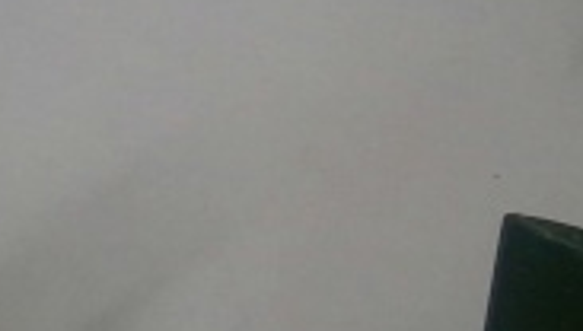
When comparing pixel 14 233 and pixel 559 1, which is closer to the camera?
pixel 14 233

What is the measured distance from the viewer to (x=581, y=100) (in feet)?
0.894

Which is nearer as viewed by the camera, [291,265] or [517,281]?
[517,281]

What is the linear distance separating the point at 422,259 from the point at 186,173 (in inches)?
2.88

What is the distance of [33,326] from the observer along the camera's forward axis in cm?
14.9

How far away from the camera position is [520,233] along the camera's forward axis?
0.330 ft

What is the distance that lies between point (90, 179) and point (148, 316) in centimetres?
3.8

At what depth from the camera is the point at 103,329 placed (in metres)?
0.156

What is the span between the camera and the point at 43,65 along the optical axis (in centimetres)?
18.1

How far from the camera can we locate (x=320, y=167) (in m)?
0.206

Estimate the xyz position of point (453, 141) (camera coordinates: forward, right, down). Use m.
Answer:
(0.235, 0.050, -0.007)

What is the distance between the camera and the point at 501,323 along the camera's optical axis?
0.103m

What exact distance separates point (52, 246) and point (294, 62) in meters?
0.098

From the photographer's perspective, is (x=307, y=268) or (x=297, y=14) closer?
(x=307, y=268)

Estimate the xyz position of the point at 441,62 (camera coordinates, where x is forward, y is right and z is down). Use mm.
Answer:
(250, 48, -34)

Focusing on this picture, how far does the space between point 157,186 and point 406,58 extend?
0.340ft

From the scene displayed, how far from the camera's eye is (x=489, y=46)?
0.264 m

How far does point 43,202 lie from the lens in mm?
164

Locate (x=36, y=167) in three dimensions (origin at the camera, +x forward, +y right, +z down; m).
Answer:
(0.167, -0.064, 0.000)

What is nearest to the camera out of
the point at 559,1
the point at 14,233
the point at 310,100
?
the point at 14,233

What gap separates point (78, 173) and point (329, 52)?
0.310 ft

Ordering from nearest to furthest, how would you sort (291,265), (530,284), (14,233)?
(530,284), (14,233), (291,265)
